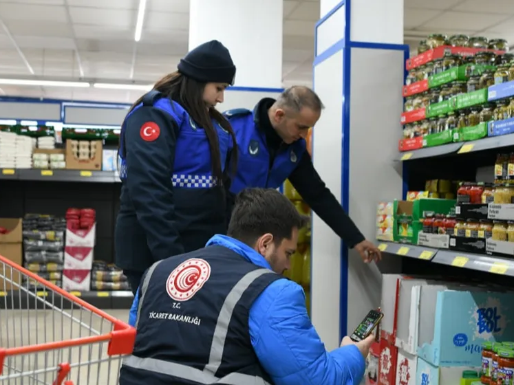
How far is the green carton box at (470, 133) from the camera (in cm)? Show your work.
Edge pixels: (452, 137), (487, 128)
Real size ≈ 14.7 cm
Apparent size = √((487 − 452)² + (137 − 128)²) = 36 px
Focal length ≈ 700 px
Distance from the camera = focal length × real size ÷ apparent size = 700 × 14.7 ÷ 36 = 285.8 cm
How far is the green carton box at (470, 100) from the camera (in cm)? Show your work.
Edge pixels: (454, 102), (487, 95)
Real size ≈ 14.1 cm
Apparent size = √((487 − 454)² + (102 − 95)²) = 34 px
Distance from the camera = focal length × real size ÷ apparent size = 700 × 14.1 ÷ 34 = 290.3 cm
